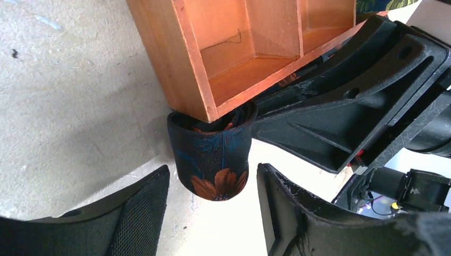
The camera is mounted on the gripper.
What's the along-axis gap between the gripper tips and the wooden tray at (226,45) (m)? 0.081 m
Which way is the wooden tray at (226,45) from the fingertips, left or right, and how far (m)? right by 0.006 m
